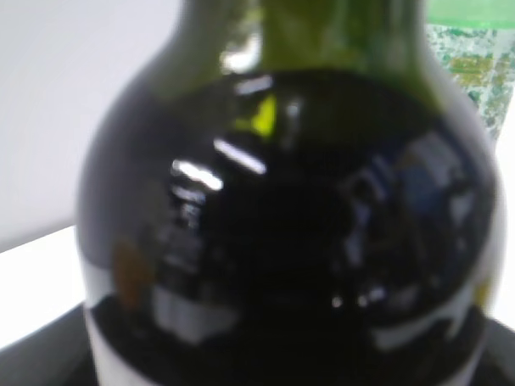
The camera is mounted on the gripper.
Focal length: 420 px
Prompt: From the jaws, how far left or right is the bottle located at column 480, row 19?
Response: 7.3 centimeters right

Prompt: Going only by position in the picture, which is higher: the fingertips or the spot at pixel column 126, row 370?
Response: the fingertips

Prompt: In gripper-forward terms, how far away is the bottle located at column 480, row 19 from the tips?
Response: roughly 5.6 centimeters

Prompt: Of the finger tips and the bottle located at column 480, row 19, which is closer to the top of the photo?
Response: the bottle located at column 480, row 19

